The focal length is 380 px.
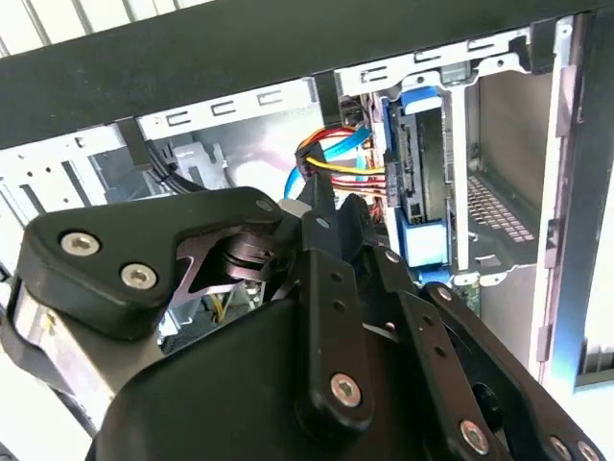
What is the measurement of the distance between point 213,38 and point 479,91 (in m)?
0.25

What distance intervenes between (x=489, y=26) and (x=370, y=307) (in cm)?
12.4

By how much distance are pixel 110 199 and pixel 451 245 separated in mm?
195

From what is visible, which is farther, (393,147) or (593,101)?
(393,147)

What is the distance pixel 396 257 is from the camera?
0.13 m

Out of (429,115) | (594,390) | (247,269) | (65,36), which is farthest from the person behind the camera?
(594,390)

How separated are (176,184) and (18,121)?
0.270 feet

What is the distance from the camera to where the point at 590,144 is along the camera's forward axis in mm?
170

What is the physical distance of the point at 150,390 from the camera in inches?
2.21

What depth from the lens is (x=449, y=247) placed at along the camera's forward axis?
0.732 feet

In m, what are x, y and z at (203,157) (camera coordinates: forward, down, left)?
(0.299, -0.055, 0.080)

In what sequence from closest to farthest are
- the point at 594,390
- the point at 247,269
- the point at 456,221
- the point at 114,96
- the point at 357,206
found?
the point at 247,269 < the point at 357,206 < the point at 114,96 < the point at 456,221 < the point at 594,390

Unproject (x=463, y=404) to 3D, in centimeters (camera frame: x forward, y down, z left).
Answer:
(7.3, 3.4, -3.1)

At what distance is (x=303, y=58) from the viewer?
159mm

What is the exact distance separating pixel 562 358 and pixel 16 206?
33.6cm

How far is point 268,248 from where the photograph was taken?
110 mm

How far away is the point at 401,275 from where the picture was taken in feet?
0.38

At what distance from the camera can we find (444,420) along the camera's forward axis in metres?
0.07

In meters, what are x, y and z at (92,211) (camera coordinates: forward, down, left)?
(0.079, -0.003, 0.044)

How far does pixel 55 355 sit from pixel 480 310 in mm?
435

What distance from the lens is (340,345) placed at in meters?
0.07

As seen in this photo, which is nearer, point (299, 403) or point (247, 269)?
point (299, 403)

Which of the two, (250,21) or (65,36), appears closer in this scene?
(250,21)
